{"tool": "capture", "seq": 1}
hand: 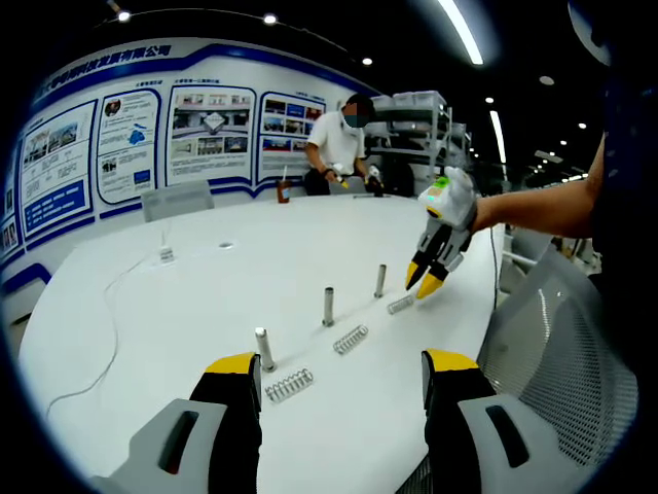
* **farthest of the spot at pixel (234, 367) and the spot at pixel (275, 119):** the spot at pixel (275, 119)
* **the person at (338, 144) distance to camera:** 140.6cm
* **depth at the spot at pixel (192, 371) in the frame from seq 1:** 18.6cm
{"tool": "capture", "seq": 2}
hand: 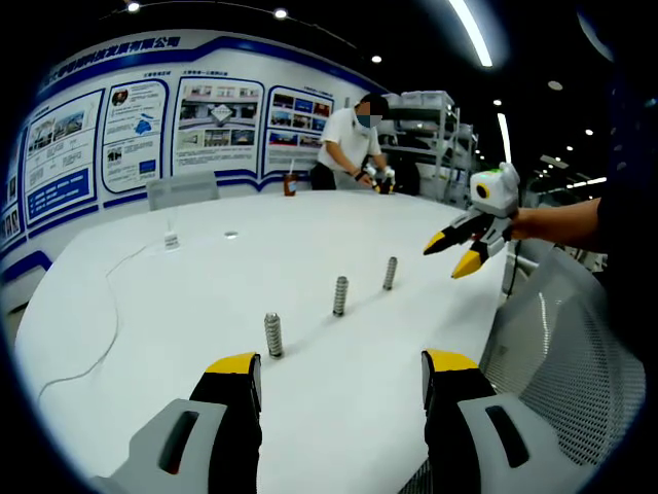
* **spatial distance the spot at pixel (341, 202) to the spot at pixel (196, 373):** 98.6cm
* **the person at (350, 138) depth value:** 138.8cm
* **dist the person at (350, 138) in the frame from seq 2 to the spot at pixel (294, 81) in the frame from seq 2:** 136.9cm
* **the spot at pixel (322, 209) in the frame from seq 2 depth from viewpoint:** 89.0cm
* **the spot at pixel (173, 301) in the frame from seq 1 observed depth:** 29.6cm
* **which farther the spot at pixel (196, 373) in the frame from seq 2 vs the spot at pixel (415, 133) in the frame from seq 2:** the spot at pixel (415, 133) in the frame from seq 2
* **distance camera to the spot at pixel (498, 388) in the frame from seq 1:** 17.0cm
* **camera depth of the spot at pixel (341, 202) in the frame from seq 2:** 106.4cm
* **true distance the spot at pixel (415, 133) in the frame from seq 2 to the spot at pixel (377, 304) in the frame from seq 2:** 291.4cm
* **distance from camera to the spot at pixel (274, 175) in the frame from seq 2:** 226.3cm
